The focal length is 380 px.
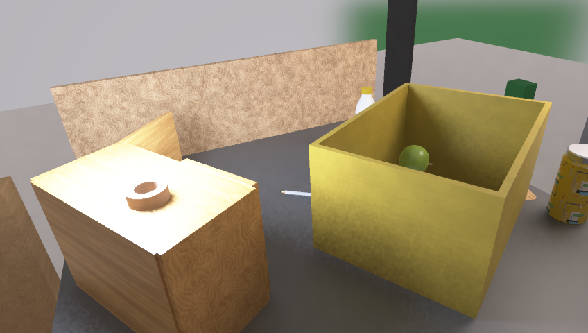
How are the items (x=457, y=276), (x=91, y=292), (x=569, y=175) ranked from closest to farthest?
(x=457, y=276) < (x=91, y=292) < (x=569, y=175)

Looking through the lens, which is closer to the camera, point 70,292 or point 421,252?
point 421,252

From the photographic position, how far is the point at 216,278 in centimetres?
50.9

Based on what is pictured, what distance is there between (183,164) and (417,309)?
0.436 m

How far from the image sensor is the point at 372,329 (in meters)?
0.577

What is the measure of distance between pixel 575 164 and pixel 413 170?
38.6 centimetres

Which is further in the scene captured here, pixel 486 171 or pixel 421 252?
pixel 486 171

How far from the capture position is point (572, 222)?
2.468 ft

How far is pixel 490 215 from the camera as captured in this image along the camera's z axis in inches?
19.54

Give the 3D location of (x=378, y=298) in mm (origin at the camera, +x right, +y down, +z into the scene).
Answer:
(139, 217, 627)

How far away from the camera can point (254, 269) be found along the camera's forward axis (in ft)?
1.891

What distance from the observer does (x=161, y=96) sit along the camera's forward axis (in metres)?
1.147

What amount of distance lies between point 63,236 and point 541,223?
0.879 metres

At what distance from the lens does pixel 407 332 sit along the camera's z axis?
0.568m

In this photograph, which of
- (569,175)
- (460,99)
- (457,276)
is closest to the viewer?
(457,276)

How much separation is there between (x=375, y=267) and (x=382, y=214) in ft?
0.382

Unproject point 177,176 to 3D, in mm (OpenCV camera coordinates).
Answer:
(-176, 15, 575)

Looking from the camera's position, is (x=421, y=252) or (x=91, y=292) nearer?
(x=421, y=252)

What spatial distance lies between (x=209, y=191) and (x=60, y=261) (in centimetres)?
195.0

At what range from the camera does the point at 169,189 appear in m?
0.544

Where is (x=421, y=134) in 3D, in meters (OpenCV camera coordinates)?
(0.311, -0.077, 0.934)

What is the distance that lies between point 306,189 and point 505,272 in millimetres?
450

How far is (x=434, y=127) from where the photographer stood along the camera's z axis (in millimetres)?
906
